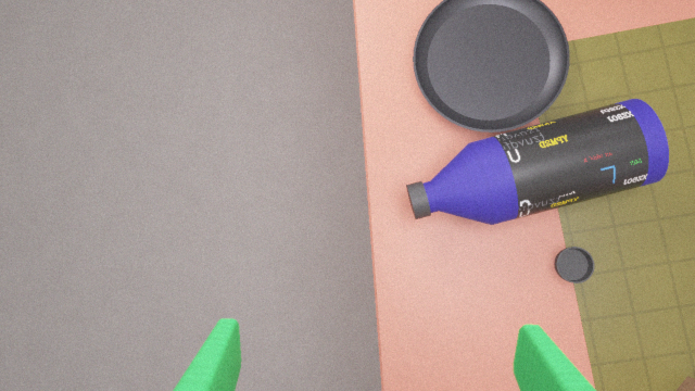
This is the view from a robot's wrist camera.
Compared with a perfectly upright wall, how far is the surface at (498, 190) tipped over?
approx. 71 degrees
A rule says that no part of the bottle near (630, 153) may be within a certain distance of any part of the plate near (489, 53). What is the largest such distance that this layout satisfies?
approx. 0.4 in
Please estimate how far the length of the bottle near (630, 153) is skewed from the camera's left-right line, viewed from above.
approx. 14 degrees
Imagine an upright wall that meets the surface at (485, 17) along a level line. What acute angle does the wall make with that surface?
approx. 90 degrees
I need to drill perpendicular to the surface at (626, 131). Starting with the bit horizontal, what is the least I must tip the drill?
approx. 79 degrees
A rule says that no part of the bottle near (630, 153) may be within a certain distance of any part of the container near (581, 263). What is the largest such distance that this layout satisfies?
approx. 1.5 in
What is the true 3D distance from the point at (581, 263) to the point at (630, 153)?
approx. 4.2 in
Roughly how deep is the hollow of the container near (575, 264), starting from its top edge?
approx. 0.4 in
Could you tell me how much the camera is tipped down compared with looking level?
approx. 81 degrees
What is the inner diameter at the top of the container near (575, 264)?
approx. 1.1 in
